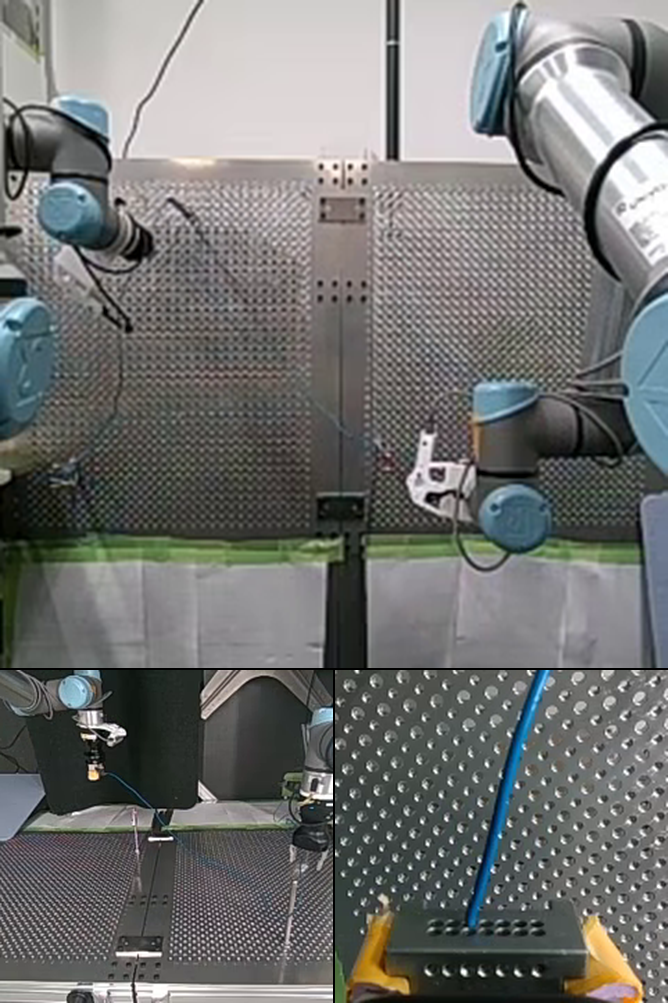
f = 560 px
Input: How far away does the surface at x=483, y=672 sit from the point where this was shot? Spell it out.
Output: thirty-nine centimetres
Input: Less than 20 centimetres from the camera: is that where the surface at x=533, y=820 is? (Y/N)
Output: N
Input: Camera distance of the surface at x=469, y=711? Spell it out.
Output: forty centimetres
